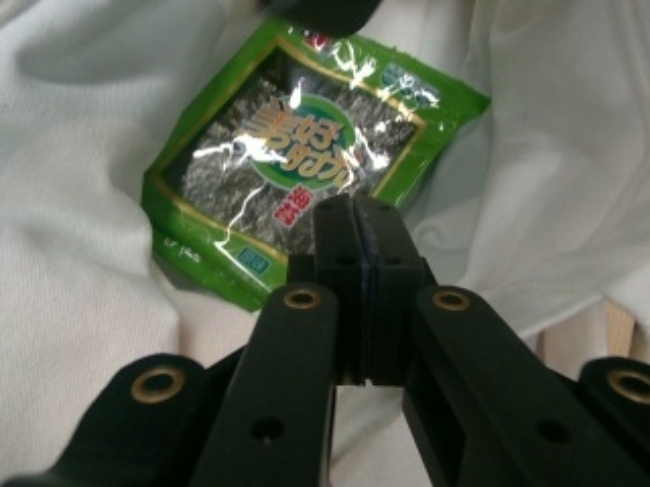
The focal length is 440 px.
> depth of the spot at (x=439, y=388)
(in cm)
Roughly 7.2cm.
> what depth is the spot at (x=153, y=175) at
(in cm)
It's about 18.8cm away.
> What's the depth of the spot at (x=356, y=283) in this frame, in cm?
Approximately 8.3cm.
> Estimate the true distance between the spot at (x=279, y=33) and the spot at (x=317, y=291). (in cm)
Best guess: 17.5cm.
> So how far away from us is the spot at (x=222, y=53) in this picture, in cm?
About 22.2cm.
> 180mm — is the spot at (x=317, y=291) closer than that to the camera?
Yep.
